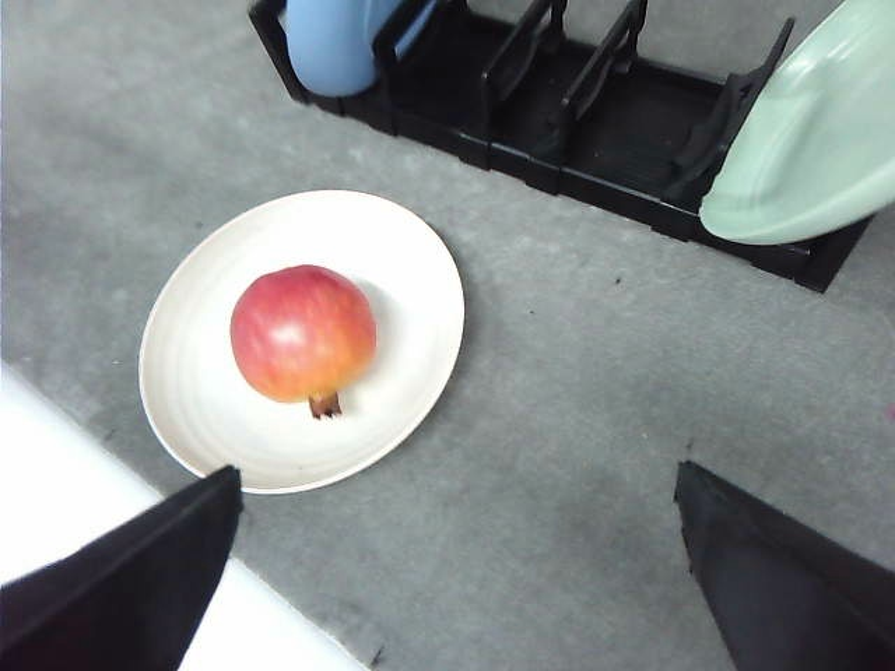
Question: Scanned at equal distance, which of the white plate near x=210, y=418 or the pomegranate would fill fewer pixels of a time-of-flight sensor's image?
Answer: the pomegranate

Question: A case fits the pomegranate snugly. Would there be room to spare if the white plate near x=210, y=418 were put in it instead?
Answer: no

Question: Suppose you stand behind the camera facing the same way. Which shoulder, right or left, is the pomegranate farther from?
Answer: right

